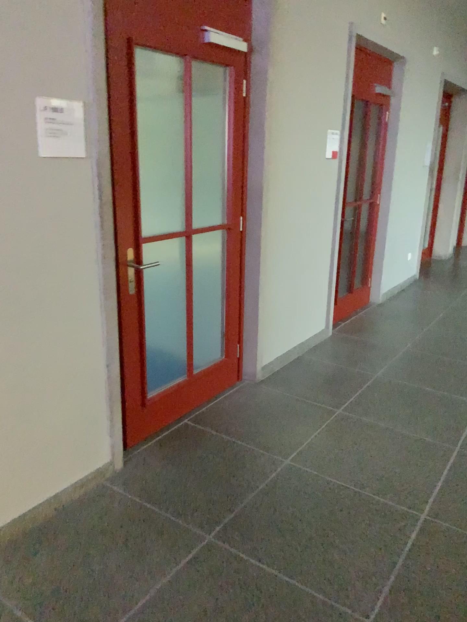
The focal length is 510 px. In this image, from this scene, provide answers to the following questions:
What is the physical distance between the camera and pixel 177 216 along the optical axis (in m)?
3.16

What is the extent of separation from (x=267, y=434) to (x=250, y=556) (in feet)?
3.07

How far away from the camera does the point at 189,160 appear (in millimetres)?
3184

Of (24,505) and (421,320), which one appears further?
(421,320)

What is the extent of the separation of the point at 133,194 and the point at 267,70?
4.34 ft

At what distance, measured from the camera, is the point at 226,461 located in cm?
264

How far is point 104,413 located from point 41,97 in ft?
4.61

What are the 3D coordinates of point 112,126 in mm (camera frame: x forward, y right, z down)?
(2273, -532, -786)

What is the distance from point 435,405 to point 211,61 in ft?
7.97

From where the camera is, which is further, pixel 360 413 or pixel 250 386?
pixel 250 386

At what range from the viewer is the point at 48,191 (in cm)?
198

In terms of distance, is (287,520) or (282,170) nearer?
(287,520)

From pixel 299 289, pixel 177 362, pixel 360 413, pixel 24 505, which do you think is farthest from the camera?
pixel 299 289

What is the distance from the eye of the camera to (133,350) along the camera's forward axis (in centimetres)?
261

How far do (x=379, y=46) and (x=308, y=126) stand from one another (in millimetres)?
1440

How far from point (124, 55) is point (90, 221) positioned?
29.4 inches

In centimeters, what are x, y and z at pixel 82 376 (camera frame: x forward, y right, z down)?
(230, -67, 32)

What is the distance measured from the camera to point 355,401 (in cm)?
331

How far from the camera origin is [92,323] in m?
2.29

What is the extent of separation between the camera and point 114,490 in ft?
7.81

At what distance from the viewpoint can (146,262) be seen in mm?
2648

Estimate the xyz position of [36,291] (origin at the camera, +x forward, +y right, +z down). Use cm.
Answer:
(200, -76, -5)

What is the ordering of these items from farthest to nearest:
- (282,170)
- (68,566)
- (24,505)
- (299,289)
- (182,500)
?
1. (299,289)
2. (282,170)
3. (182,500)
4. (24,505)
5. (68,566)
